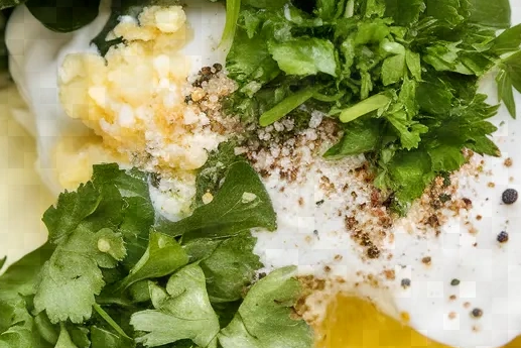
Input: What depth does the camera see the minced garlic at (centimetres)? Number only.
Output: 30.6
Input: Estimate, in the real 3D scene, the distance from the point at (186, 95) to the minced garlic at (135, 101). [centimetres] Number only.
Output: 1.0
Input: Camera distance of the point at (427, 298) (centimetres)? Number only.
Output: 32.7
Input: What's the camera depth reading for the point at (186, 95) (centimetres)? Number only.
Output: 30.9
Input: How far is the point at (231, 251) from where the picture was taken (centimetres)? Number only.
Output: 31.3
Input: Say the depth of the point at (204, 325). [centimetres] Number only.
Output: 30.9
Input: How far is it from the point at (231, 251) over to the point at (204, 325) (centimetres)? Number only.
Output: 1.5
